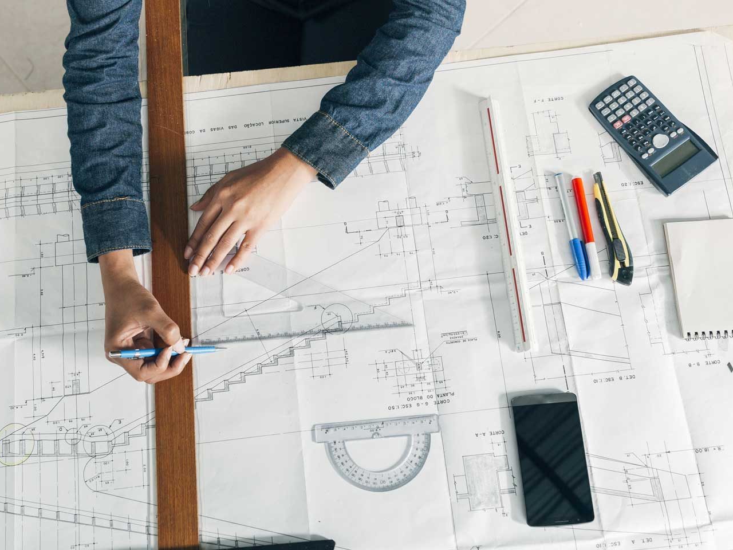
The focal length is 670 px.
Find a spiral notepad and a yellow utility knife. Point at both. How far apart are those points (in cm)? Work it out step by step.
Spiral notepad: at (712, 278), depth: about 78.4 cm
Yellow utility knife: at (613, 235), depth: about 79.5 cm
Gap in the image plane: about 12.3 cm
Depth gap = 79.5 - 78.4 = 1.1 cm
Total distance = sqrt(gap in the image plane^2 + depth gap^2) = sqrt(12.3^2 + 1.1^2) = 12.3 cm
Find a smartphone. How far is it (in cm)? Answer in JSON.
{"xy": [552, 460], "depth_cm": 75.0}
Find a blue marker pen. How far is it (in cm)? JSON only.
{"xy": [572, 230], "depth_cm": 80.8}
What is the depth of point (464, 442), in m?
0.766
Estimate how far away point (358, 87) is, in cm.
75.1
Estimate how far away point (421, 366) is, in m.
0.785
